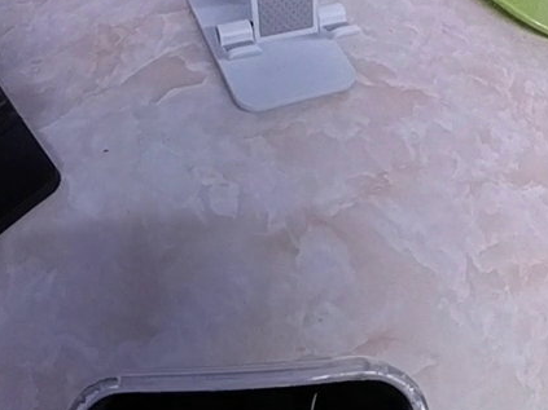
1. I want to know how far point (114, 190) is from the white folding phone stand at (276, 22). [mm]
I get 110 millimeters.
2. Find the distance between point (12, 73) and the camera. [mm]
226 millimeters.
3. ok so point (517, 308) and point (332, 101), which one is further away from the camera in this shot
The more distant is point (332, 101).
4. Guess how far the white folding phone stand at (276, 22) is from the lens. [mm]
Looks like 208 millimeters.
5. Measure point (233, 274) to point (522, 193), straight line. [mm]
It's about 157 millimeters.
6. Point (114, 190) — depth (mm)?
200 millimeters.
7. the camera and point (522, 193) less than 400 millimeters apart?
yes
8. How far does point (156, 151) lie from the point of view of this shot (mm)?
Its depth is about 210 millimeters.
